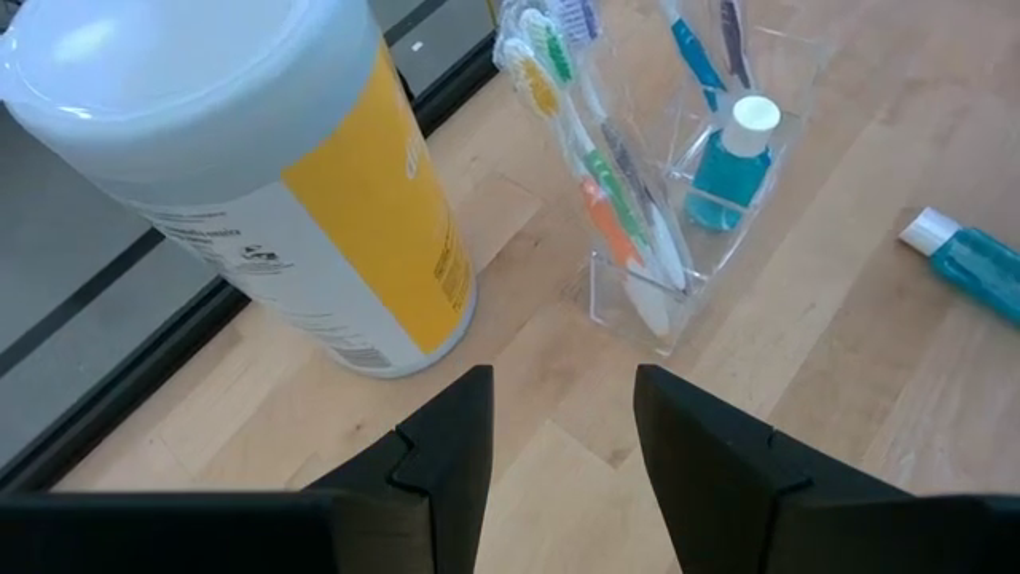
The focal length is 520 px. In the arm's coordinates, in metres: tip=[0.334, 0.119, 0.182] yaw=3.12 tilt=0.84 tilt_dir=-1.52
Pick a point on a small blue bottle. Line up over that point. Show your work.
Small blue bottle: pixel (976, 262)
Going straight down, the gripper lands at: (562, 494)
Offset right in the picture ≈ 0.234 m
Offset up in the picture ≈ 0.115 m
Picture right, in the arm's axes = (cos(yaw), sin(yaw)) = (cos(3.12), sin(3.12)) = (-1.000, 0.022)
Picture up, in the arm's axes = (-sin(yaw), cos(yaw)) = (-0.022, -1.000)
Move = offset right * picture right + offset up * picture up = 0.234 * (-1.000, 0.022) + 0.115 * (-0.022, -1.000) = (-0.237, -0.110) m
Target = tip + move = (0.334, 0.119) + (-0.237, -0.110) = (0.097, 0.009) m
Distance to move = sqrt((-0.237)^2 + (-0.110)^2) = 0.261 m
Lined up before the move (within 0.02 m)? 0.261 >= 0.02, so no
